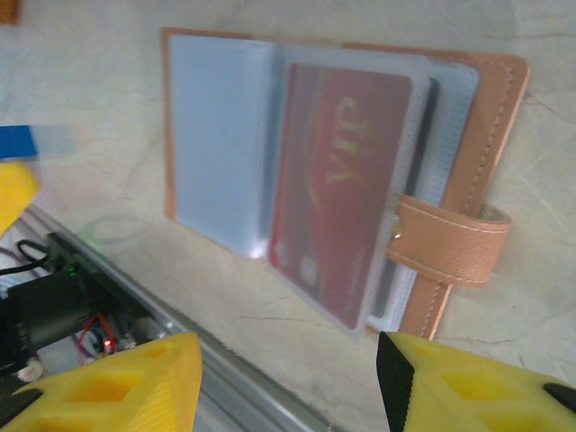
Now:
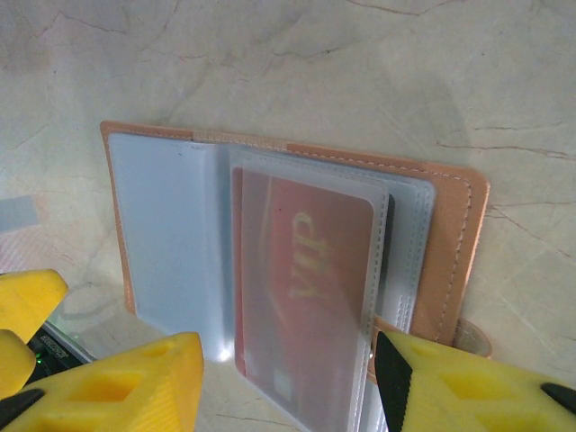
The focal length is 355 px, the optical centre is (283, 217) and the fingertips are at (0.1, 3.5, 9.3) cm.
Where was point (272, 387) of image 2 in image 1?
[298, 274]
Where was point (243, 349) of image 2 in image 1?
[276, 240]
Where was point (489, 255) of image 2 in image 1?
[519, 140]
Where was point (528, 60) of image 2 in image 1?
out of view
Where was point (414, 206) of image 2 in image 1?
[456, 90]
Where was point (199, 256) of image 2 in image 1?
[244, 153]
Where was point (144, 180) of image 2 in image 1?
[200, 82]
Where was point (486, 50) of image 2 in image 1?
out of view
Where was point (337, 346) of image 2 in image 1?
[364, 226]
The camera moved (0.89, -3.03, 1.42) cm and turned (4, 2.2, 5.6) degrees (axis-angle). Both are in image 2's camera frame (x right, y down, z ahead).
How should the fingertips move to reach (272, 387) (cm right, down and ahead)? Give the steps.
In image 1: (298, 274)
Lens distortion: small
With the camera's turn undone = (298, 274) rotated by (-4, -2.2, -5.6) degrees = (291, 299)
Parallax in y = 299 - 387 = -88 px
Pixels from centre = 299 - 217 = 82 px
Depth = (focal length · move down - pixels from centre · move ahead) / parallax = (355 · (-3.03) - 82 · 1.42) / (-88) = (-1075.65 - 116.44) / (-88) = -1192.09 / (-88) = 13.5 cm
Right of the camera = (x - centre x) · depth / focal length = (272 - 283) · 13.5 / 355 = -0.4 cm
Down from the camera = (y - centre y) · depth / focal length = (387 - 217) · 13.5 / 355 = 6.5 cm
Offset = (right, down, depth) - fingertips = (-0.4, 6.5, 13.5) - (0.1, 3.5, 9.3) = (-0.5, 3.0, 4.2) cm
Between the fingers? no
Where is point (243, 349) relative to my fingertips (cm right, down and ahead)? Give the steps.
In image 1: (276, 240)
Lens distortion: small
With the camera's turn undone = (276, 240) rotated by (-4, -2.2, -5.6) degrees = (266, 266)
Parallax in y = 266 - 349 = -83 px
Pixels from centre = 266 - 217 = 49 px
Depth = (focal length · move down - pixels from centre · move ahead) / parallax = (355 · (-3.03) - 49 · 1.42) / (-83) = (-1075.65 - 69.58) / (-83) = -1145.23 / (-83) = 13.8 cm
Right of the camera = (x - centre x) · depth / focal length = (243 - 283) · 13.8 / 355 = -1.6 cm
Down from the camera = (y - centre y) · depth / focal length = (349 - 217) · 13.8 / 355 = 5.1 cm
Offset = (right, down, depth) - fingertips = (-1.6, 5.1, 13.8) - (0.1, 3.5, 9.3) = (-1.7, 1.6, 4.5) cm
Between the fingers? no
